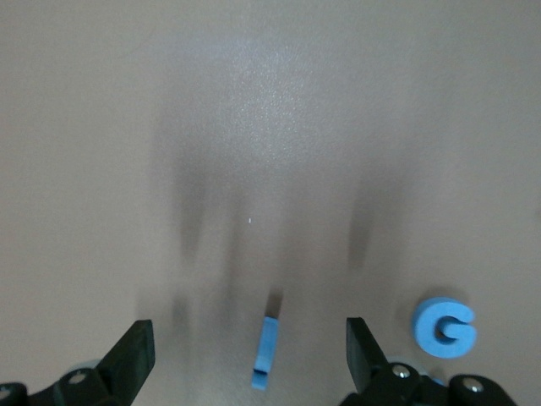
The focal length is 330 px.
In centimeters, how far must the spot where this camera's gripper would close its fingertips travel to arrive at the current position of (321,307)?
4.3

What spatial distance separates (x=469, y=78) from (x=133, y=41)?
179 millimetres

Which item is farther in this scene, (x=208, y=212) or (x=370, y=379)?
(x=208, y=212)

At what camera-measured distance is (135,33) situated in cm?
17.3

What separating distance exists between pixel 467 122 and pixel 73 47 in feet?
0.70

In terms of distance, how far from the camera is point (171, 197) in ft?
0.59

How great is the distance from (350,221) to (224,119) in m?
0.09

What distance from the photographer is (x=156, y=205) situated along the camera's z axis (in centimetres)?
18.1

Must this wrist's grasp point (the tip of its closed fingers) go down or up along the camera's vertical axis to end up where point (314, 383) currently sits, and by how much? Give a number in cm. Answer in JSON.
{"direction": "down", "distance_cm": 4.4}

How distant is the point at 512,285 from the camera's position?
179 mm

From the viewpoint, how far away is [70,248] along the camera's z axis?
0.605 ft

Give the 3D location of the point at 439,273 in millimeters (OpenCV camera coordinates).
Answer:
(92, 38, 180)

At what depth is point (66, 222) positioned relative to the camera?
183 mm

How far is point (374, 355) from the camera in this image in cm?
11.5

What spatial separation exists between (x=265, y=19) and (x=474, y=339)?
0.687ft

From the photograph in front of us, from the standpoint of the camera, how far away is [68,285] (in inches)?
7.33

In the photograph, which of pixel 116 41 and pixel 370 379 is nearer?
pixel 370 379

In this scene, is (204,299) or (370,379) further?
(204,299)

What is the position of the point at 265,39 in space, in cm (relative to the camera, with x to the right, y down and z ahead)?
(-0.4, -8.7, 17.2)

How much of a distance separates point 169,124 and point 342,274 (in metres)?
0.13

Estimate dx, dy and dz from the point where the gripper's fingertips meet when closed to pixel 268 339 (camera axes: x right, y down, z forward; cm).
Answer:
(0.8, 1.4, 1.5)

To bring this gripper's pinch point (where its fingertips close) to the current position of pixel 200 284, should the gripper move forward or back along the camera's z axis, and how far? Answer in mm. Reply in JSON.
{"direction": "forward", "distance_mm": 20}

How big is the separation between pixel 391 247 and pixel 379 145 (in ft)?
0.18

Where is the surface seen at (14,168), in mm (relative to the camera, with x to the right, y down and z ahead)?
(-144, -20, 181)

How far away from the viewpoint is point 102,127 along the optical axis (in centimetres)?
17.8
